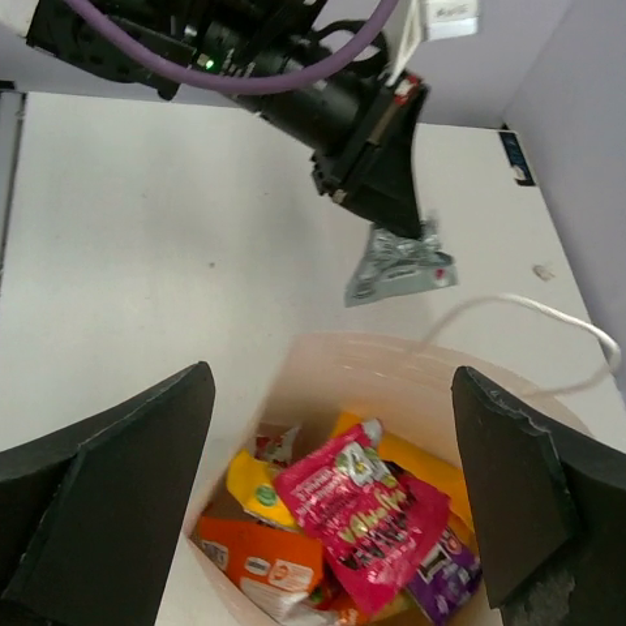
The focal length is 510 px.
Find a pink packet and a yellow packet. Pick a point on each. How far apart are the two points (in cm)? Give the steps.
Pink packet: pixel (377, 522), depth ~ 33.0 cm
Yellow packet: pixel (251, 476), depth ~ 34.1 cm
Offset across the image ~ 8.8 cm
Depth offset = 34.1 - 33.0 = 1.1 cm
Straight-line distance = sqrt(offset across the image**2 + depth offset**2) = sqrt(8.8**2 + 1.1**2) = 8.9 cm
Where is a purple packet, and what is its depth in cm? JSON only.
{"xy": [445, 583], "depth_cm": 33.1}
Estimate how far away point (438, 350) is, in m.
0.291
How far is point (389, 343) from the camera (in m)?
0.290
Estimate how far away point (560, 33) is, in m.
0.713
